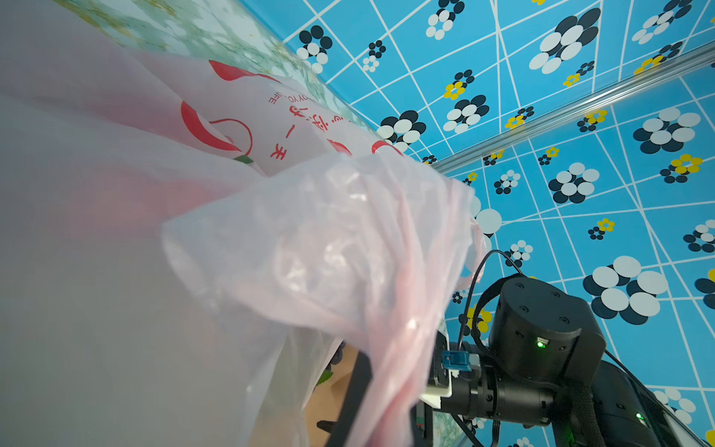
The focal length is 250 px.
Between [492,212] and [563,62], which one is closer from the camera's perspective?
[563,62]

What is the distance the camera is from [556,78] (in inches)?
25.38

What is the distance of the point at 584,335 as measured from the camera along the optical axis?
184 millimetres

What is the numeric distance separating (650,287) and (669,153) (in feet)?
1.001

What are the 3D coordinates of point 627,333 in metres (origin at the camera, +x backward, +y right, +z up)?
(-0.564, 0.574, -0.267)

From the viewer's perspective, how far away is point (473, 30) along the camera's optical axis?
524 mm

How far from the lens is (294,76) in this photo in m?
0.467

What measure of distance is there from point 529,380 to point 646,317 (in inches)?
23.16

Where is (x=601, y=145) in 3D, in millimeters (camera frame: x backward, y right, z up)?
(-680, 622, 159)

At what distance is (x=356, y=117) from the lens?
633 millimetres

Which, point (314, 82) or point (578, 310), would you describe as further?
point (314, 82)

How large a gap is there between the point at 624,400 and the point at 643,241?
56.9 centimetres

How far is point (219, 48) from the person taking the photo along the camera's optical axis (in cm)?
34.8

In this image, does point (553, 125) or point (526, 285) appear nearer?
point (526, 285)

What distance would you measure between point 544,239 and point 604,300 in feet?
0.581

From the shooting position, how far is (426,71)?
23.56 inches

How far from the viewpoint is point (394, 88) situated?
2.069ft

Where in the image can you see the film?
[329,239]
